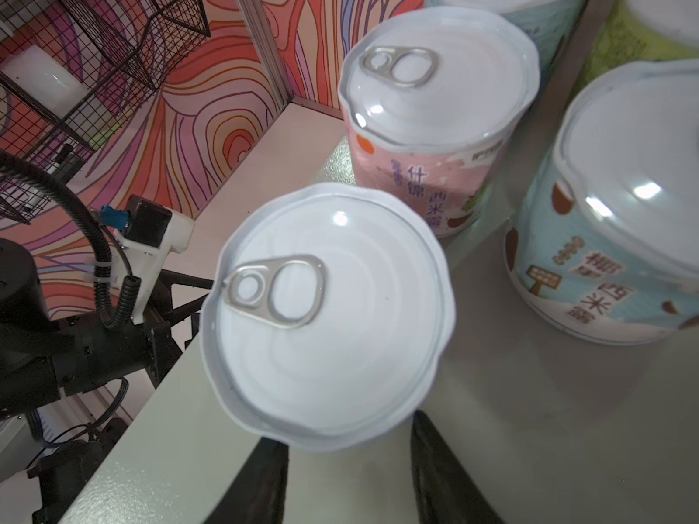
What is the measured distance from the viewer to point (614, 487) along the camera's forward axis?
0.105m

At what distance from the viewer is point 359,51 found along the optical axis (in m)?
0.128

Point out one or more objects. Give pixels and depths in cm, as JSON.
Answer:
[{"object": "pink can", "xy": [432, 104], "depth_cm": 11.1}, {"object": "pale blue can", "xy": [650, 218], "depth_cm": 8.1}, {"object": "green can", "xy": [622, 50], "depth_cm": 12.1}]

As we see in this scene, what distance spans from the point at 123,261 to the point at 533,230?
260 mm

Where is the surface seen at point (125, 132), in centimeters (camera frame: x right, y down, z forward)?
(-41.6, -22.7, 53.5)

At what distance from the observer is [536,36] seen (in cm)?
13.1

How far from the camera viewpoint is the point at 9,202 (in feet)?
1.267

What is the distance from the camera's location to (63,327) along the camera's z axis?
0.218 m

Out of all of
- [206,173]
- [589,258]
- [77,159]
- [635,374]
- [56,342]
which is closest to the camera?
[589,258]

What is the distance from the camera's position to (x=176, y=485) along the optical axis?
129 mm

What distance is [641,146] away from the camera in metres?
0.088

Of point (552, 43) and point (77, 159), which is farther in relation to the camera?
point (77, 159)

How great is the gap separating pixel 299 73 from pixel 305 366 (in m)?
0.797

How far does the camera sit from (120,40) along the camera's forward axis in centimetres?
46.3

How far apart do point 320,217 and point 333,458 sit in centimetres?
9.5

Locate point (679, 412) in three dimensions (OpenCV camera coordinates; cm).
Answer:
(12.1, 5.2, 11.0)

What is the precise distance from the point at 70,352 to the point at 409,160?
10.48 inches

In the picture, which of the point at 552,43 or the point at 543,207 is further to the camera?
the point at 552,43
